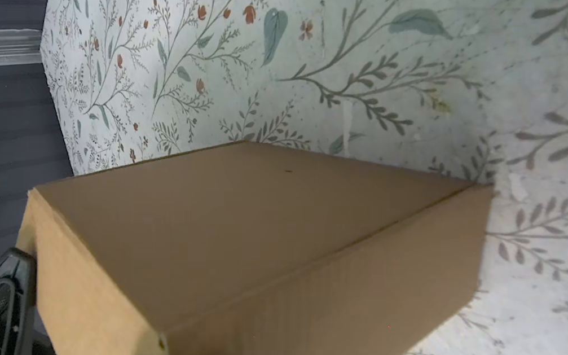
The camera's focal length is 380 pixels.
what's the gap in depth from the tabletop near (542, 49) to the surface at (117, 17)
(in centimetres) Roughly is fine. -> 24
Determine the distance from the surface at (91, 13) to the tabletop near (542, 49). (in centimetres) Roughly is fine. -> 47
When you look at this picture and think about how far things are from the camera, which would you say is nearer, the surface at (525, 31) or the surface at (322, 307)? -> surface at (322, 307)
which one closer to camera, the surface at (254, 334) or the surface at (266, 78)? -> surface at (254, 334)
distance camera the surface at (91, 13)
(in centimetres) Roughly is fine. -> 45
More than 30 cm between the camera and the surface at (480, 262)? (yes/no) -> no
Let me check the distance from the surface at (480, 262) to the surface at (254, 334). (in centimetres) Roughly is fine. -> 13
